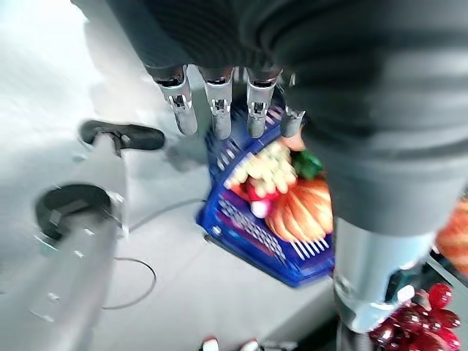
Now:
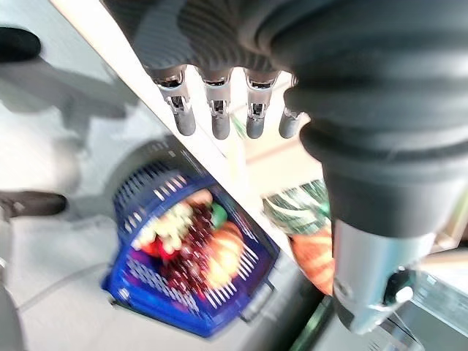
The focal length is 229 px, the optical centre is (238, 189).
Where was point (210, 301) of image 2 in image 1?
[297, 252]
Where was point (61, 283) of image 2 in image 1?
[160, 213]
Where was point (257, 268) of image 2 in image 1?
hidden
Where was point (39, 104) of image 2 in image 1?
hidden
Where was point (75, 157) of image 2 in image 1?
hidden
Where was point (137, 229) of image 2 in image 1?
[231, 168]
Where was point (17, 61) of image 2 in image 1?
out of view
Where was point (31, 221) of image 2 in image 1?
[136, 154]
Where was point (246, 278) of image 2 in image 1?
hidden
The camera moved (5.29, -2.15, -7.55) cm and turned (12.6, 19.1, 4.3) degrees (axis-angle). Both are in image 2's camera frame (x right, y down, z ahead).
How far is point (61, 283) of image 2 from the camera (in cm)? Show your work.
Same point in image 1: (160, 213)
Lens distortion: small
Without the rotation = (160, 213) rotated by (-12.6, -19.1, -4.3) degrees = (56, 288)
Shift in x = 56 - 61 = -5 px, too small to triangulate
Depth by eye ~ 72.4 cm
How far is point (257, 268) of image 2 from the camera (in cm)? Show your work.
Same point in image 1: hidden, so can't triangulate
Depth by eye ~ 70.4 cm
